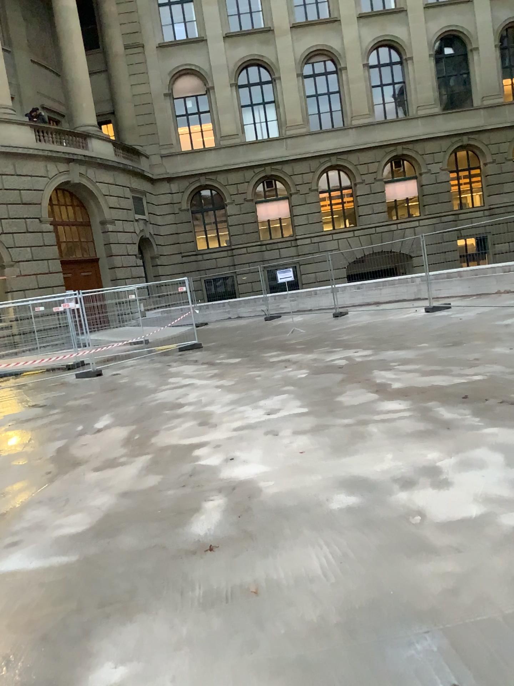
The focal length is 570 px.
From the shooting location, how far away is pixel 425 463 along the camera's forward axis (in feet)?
13.1

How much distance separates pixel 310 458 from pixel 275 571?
175 cm

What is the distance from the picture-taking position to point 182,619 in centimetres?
255

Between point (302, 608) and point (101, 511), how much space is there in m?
2.02

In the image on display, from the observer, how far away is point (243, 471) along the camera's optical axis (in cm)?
447

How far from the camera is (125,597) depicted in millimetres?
2809

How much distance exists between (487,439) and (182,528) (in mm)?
2341

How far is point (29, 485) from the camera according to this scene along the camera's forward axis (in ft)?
16.1

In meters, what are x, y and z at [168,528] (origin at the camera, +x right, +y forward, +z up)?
(-0.55, 3.59, -1.22)

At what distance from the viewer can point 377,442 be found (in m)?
4.66

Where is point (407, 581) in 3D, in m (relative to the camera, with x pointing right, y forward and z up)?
(0.68, 2.56, -1.11)

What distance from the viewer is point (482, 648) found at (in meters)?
2.07

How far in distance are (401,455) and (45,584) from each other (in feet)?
8.36

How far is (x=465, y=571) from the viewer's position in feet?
8.45

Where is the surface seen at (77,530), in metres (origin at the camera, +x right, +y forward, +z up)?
(-1.18, 3.75, -1.29)

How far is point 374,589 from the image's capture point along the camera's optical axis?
100.0 inches
